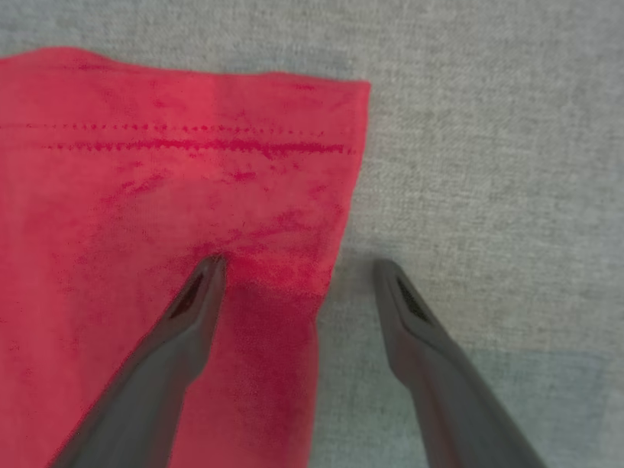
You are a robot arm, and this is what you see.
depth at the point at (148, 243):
11.2 centimeters
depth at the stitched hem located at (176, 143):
10.9 centimeters
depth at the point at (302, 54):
10.6 centimeters
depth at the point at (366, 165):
11.1 centimeters
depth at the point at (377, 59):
10.7 centimeters
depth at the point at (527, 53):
11.1 centimeters
